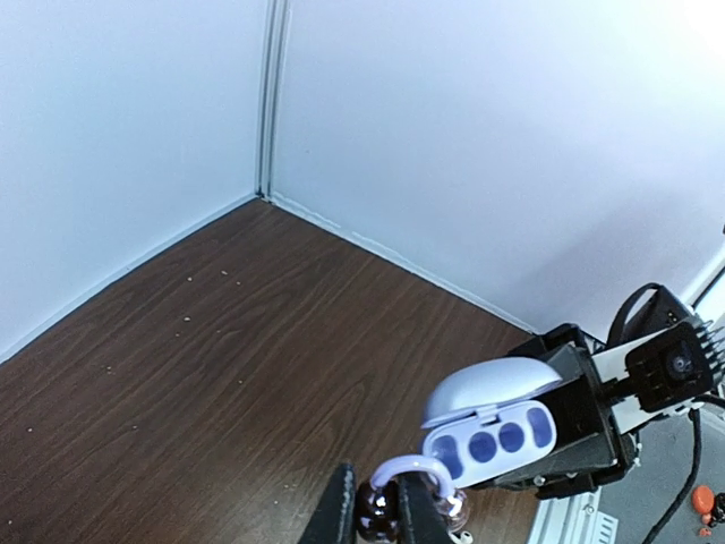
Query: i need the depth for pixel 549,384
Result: Around 5.8 inches
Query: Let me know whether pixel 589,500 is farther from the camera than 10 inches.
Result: Yes
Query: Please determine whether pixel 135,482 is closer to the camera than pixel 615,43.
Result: Yes
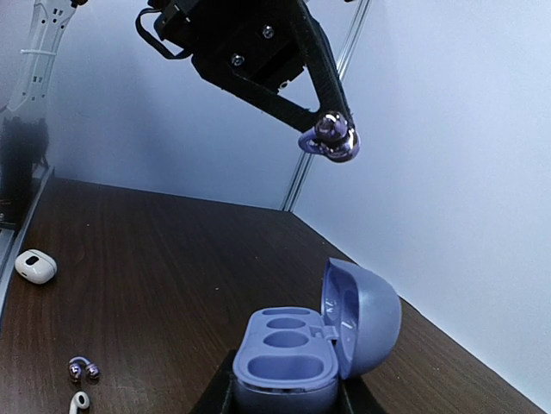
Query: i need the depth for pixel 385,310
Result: Around 2.4 inches
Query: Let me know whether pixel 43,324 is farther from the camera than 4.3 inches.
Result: Yes
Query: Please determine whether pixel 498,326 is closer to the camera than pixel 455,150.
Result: Yes
